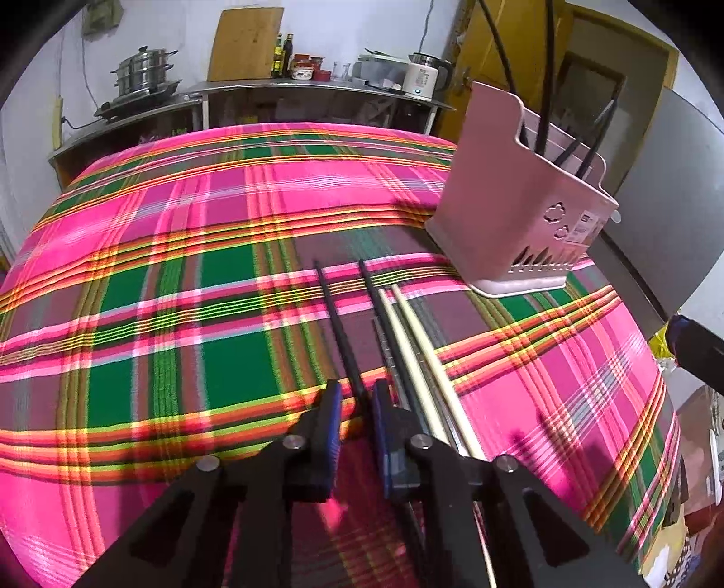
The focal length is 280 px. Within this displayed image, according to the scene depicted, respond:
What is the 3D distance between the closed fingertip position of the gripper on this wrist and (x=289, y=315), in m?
0.056

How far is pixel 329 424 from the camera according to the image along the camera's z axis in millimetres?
89

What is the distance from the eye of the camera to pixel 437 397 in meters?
0.134

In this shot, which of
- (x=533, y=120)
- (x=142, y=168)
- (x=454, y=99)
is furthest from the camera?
(x=454, y=99)

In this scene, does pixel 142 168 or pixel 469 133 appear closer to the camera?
pixel 469 133

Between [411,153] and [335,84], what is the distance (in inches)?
36.41

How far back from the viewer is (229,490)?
0.061m

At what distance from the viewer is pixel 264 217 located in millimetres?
201

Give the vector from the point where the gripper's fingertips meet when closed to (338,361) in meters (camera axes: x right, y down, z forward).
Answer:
(-0.010, -0.012, 0.009)

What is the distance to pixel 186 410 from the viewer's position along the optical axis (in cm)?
10.8

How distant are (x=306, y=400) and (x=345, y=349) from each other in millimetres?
35

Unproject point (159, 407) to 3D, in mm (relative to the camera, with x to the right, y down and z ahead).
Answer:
(-97, 44, 104)

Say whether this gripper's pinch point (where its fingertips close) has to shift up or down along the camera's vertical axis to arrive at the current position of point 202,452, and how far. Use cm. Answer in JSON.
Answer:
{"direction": "down", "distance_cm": 2.6}

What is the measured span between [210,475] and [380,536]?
77mm

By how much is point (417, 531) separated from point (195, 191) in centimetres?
30.5

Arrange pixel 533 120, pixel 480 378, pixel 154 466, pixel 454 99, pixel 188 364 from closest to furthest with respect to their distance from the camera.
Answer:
pixel 154 466
pixel 188 364
pixel 480 378
pixel 533 120
pixel 454 99

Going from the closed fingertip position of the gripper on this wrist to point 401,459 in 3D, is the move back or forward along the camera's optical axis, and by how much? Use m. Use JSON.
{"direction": "back", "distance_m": 0.057}

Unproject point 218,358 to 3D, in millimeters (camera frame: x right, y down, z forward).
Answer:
(-71, 21, 127)

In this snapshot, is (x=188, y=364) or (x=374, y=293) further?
(x=374, y=293)

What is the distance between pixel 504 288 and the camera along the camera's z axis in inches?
7.60

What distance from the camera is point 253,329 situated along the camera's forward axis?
14.2 cm

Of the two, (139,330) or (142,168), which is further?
(142,168)

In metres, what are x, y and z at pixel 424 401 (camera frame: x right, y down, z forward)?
(0.033, 0.043, 0.131)

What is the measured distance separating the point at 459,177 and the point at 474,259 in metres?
0.066

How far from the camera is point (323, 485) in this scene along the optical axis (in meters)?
0.067

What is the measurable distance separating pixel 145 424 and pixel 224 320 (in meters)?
0.072

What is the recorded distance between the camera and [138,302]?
134mm
